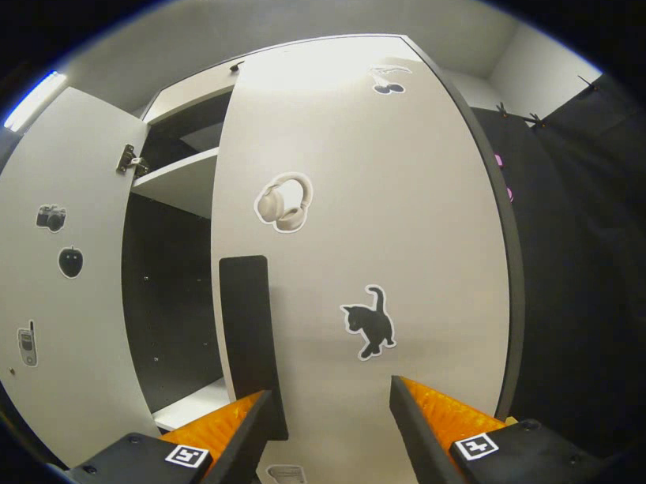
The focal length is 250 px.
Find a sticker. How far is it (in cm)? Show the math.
Position in the image: (366, 318)
Edge pixels: (346, 328), (389, 316)
Size in pixels = √((389 − 346)² + (328 − 316)²) = 45 px
True size ≈ 3.9 cm
Distance = focal length × true size ÷ size in pixels = 250 × 3.9 ÷ 45 = 21.7 cm
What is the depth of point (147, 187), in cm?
31.9
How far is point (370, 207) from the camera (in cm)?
21.4
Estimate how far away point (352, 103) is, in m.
0.22
